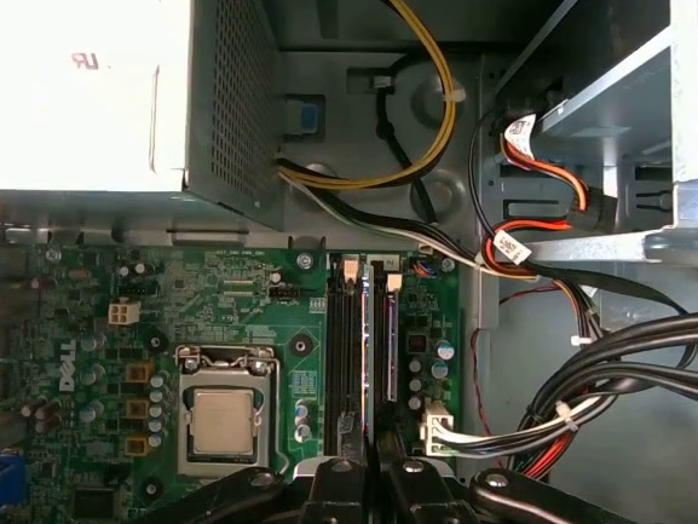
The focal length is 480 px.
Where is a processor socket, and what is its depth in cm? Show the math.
Location: (225, 422)
Endpoints: (179, 412), (276, 411)
Size in pixels = √((276 - 179)² + (412 - 411)²) = 97 px
Actual size ≈ 4.8 cm
Distance = focal length × actual size / size in pixels = 480 × 4.8 / 97 = 23.8 cm
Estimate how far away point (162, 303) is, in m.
0.247
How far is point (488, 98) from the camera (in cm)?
25.1
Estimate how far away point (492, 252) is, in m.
0.223
